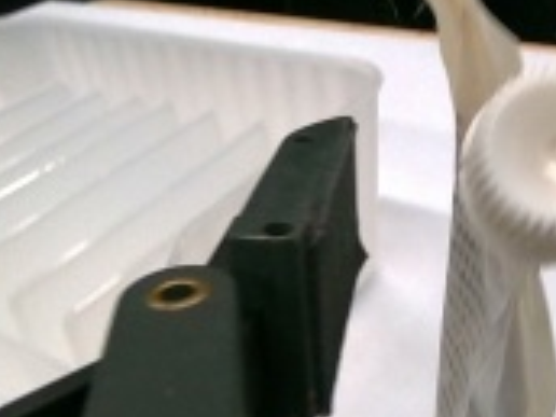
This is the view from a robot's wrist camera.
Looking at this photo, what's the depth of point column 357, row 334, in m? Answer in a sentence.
Point column 357, row 334 is at a depth of 0.28 m.
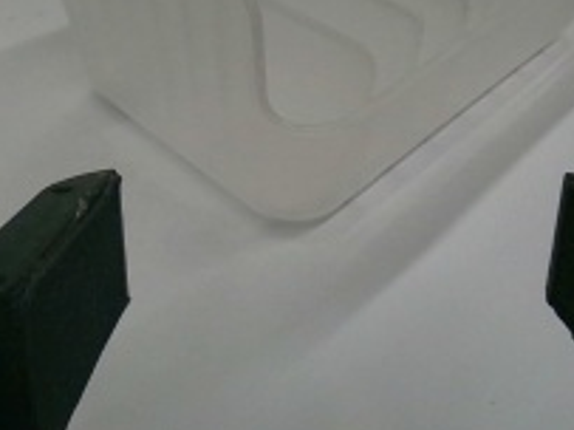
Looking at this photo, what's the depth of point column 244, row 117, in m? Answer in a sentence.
Point column 244, row 117 is at a depth of 0.18 m.
